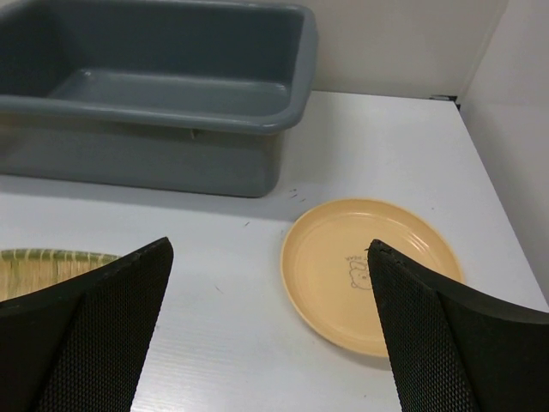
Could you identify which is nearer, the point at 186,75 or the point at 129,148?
the point at 129,148

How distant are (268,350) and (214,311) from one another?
7.0cm

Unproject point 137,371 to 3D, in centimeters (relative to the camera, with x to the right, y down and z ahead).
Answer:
(-5.0, 5.8, 11.5)

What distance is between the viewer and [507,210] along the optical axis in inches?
19.51

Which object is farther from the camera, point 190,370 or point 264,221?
point 264,221

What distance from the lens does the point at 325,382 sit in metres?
0.313

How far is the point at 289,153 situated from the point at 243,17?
0.866 feet

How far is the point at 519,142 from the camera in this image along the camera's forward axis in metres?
0.489

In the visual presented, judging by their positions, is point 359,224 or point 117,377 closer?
point 117,377

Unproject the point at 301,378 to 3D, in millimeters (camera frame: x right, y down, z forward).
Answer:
(18, 164, 315)

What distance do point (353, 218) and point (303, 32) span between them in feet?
0.955

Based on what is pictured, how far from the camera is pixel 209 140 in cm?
37.4

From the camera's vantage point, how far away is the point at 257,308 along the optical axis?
0.360 meters

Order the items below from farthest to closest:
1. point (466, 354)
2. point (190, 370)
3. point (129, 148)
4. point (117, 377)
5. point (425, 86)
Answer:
point (425, 86) → point (129, 148) → point (190, 370) → point (117, 377) → point (466, 354)

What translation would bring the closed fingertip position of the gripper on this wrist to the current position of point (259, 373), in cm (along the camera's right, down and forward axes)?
(-1.5, 14.2, 16.8)

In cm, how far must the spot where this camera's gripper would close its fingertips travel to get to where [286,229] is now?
28.4

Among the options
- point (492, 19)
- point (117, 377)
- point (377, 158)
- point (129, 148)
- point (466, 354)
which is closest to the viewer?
point (466, 354)

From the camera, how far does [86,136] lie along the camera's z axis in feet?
1.285

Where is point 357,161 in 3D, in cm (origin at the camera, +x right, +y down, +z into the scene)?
(11.8, -6.5, 52.7)

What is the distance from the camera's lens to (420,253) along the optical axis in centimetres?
40.3

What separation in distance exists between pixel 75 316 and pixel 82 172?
441mm

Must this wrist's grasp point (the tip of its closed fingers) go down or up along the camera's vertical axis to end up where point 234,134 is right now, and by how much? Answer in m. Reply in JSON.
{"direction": "up", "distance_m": 0.094}

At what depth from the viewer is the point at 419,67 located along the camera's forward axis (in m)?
0.647

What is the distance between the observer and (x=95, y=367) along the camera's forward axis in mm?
89

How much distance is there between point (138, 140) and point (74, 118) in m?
0.070

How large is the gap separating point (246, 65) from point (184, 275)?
17.18 inches

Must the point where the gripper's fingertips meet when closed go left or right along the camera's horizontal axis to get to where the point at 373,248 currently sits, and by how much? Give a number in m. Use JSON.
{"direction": "right", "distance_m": 0.045}
